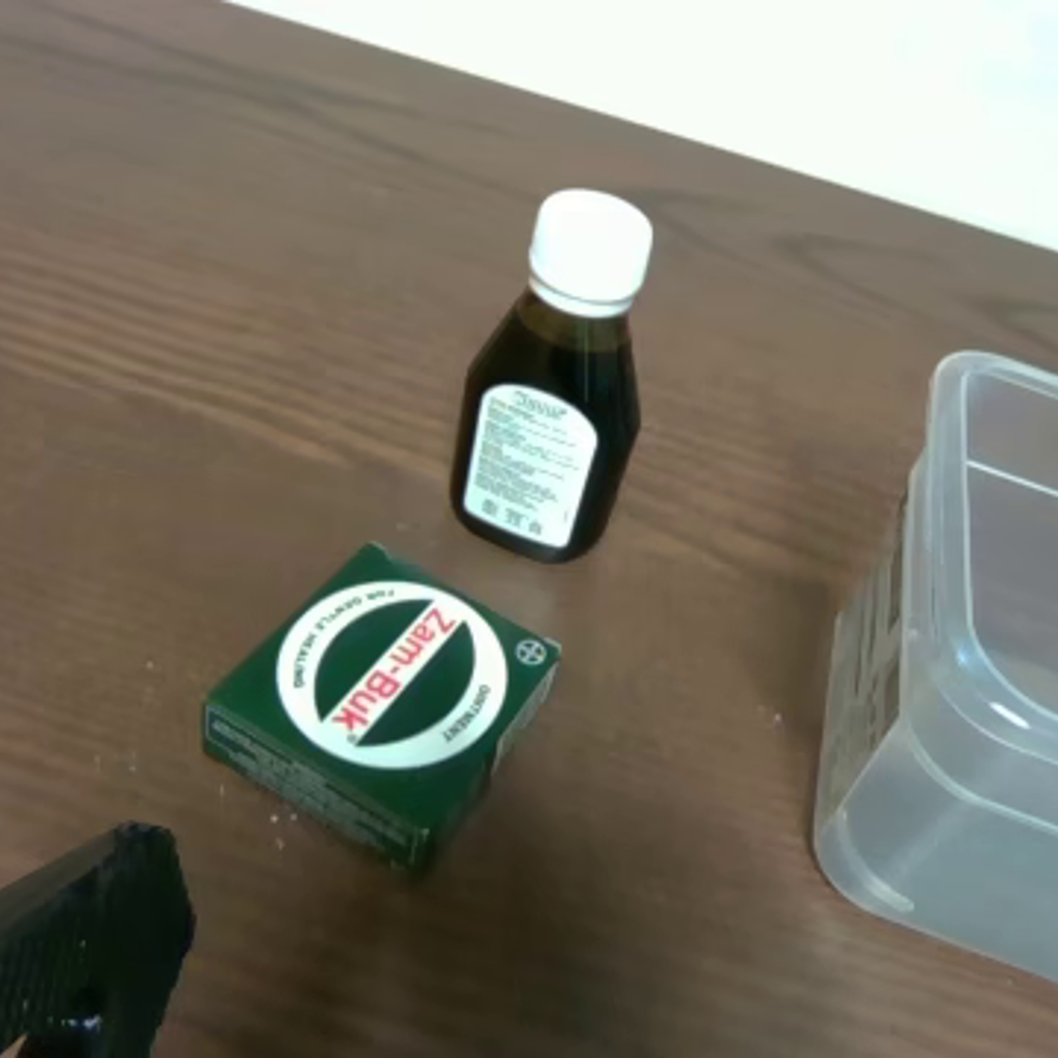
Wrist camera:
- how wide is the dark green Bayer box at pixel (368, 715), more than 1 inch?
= Yes.
